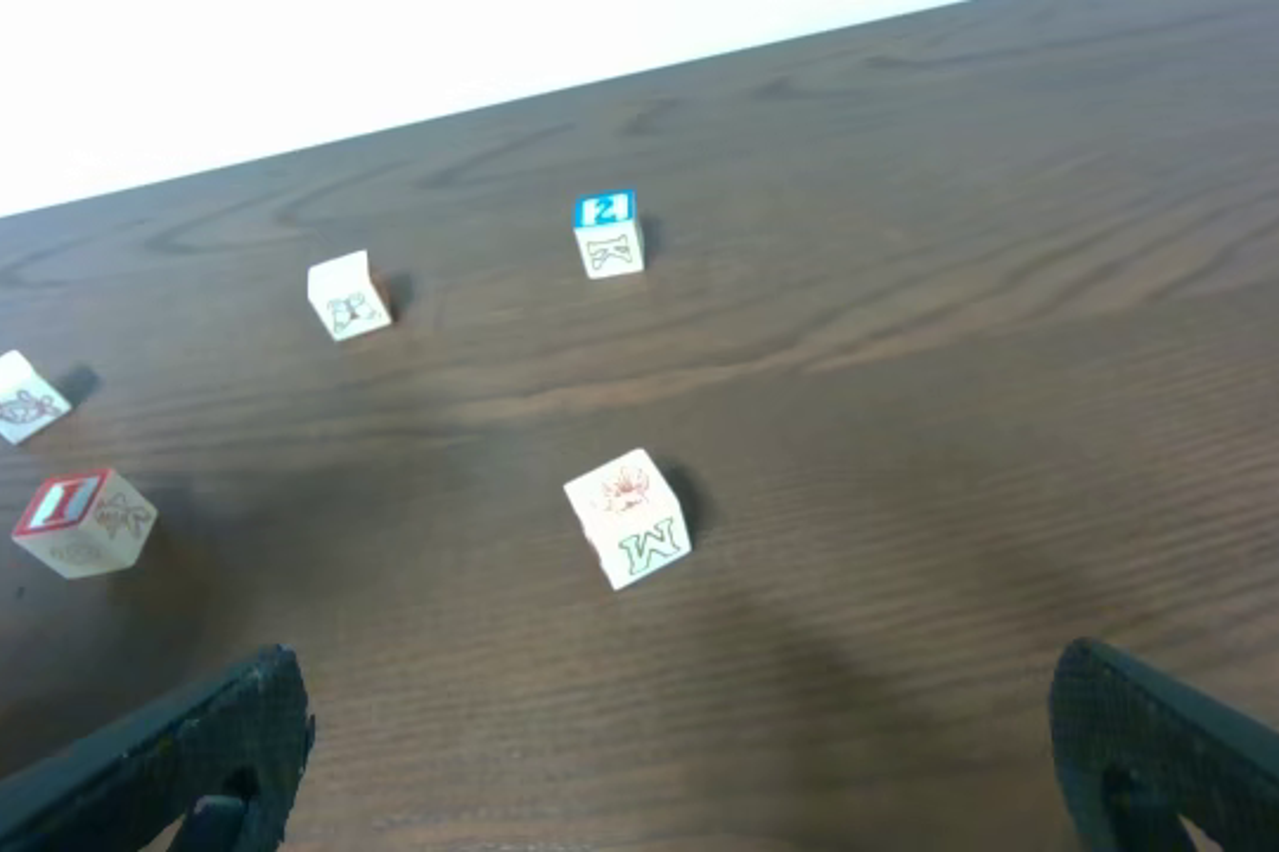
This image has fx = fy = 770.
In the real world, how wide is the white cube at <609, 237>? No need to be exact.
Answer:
31 mm
